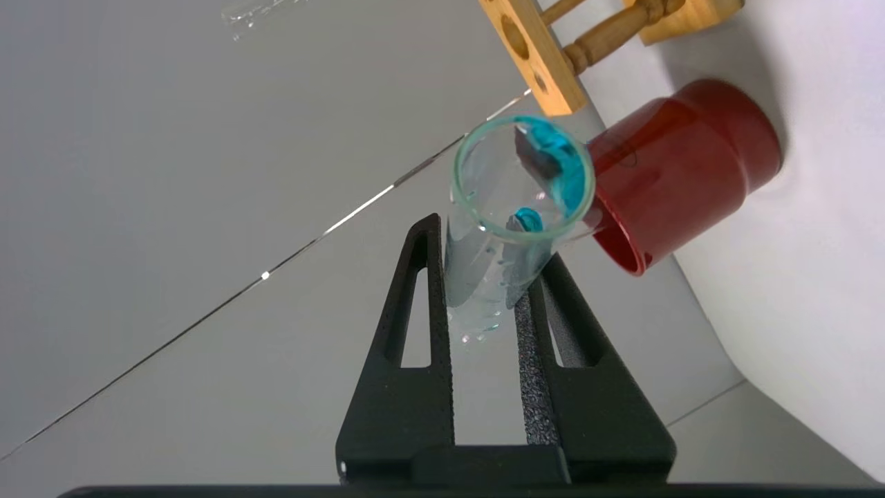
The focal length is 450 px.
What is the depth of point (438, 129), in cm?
41.8
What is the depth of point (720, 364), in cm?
51.6
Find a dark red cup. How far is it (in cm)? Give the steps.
Position in the image: (686, 154)
Edge pixels: (636, 111), (713, 225)
Span in pixels = sqrt((713 - 636)**2 + (225 - 111)**2) = 138 px
Real span ~ 7.4 cm
Depth = focal length * real span / span in pixels = 450 * 7.4 / 138 = 24.1 cm
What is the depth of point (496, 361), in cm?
49.1
